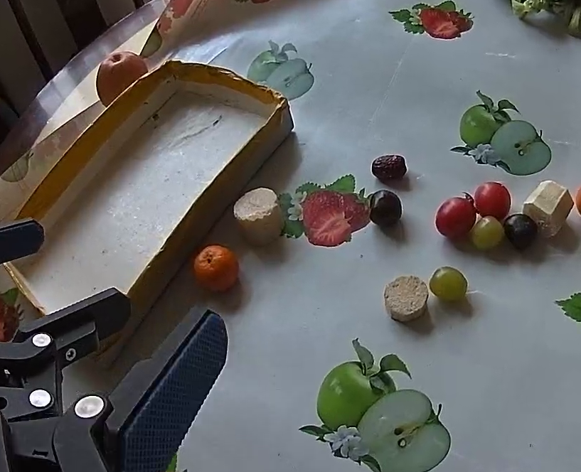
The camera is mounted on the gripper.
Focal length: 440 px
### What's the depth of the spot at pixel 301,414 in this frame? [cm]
27.4 cm

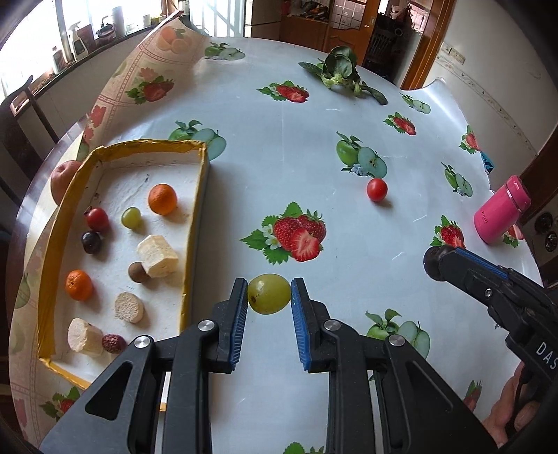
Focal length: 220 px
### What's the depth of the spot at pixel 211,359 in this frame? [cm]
6.7 cm

